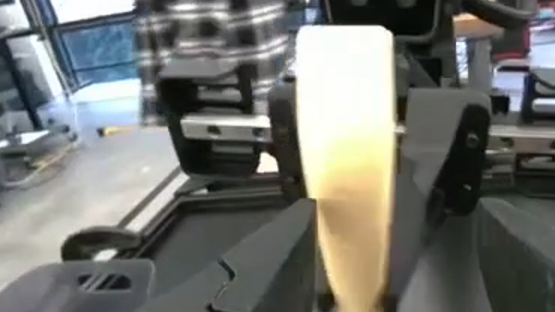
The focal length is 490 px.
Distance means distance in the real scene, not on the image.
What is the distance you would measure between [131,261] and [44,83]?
15.000 feet

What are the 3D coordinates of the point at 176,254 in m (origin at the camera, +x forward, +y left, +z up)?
(0.614, 0.118, -0.117)

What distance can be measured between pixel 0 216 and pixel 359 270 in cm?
351.3

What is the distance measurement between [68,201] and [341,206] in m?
3.337

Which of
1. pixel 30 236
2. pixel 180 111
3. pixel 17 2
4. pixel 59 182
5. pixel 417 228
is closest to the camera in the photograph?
pixel 417 228

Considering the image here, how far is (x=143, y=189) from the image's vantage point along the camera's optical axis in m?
3.088

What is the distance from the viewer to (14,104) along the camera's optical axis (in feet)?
13.580

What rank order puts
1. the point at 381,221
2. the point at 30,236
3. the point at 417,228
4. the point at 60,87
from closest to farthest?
1. the point at 381,221
2. the point at 417,228
3. the point at 30,236
4. the point at 60,87

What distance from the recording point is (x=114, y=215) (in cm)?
283.5

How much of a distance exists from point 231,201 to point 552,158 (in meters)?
0.534

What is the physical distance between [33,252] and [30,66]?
2.314 metres

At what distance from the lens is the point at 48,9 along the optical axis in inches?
188.29

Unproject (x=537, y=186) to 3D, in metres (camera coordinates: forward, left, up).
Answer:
(0.195, -0.112, -0.014)

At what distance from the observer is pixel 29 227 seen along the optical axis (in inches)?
116.69

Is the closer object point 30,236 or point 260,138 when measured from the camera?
point 260,138

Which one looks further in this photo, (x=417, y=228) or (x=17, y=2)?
(x=17, y=2)

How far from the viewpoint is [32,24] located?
4.438 metres

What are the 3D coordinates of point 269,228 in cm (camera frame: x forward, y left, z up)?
(9.1, 0.1, -1.3)

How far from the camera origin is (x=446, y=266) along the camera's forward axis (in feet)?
1.506

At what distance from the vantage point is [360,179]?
0.360 ft

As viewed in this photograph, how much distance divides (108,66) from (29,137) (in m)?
1.273

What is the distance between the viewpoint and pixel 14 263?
2.594 meters
